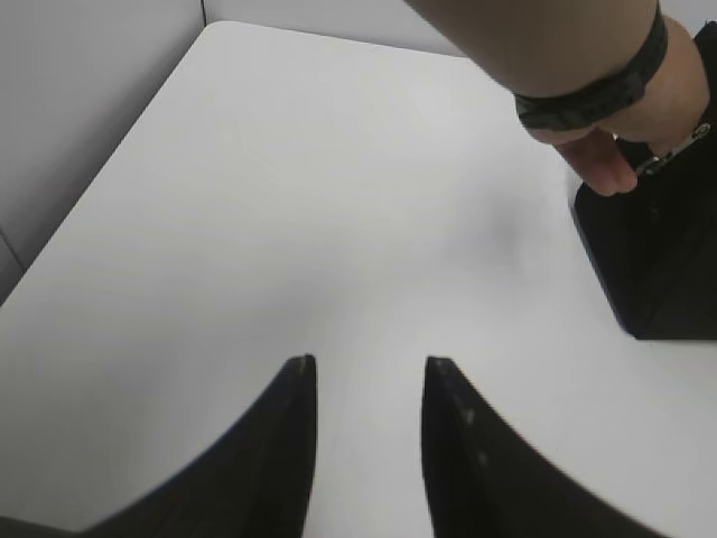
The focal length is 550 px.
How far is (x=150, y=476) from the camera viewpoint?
1.046 feet

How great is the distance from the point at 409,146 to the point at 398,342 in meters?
0.244

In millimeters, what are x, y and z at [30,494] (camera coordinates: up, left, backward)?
(-133, 183, -305)

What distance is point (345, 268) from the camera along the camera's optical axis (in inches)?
17.42

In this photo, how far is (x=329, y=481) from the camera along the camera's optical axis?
0.327m

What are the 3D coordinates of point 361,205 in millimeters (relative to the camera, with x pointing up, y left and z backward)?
(43, 1, -497)

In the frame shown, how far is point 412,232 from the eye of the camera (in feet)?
1.574

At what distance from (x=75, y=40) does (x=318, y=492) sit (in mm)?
427

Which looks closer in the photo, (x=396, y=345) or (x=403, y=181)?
(x=396, y=345)

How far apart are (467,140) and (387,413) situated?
13.06 inches

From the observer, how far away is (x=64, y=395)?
346 millimetres

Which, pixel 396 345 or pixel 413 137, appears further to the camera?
pixel 413 137

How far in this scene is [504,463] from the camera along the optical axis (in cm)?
7.8

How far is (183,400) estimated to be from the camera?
352mm

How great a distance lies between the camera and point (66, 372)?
35.7 centimetres

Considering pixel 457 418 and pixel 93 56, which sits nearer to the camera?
pixel 457 418

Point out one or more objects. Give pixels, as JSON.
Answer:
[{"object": "dark band", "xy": [599, 84]}]

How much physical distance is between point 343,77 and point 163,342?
396 millimetres
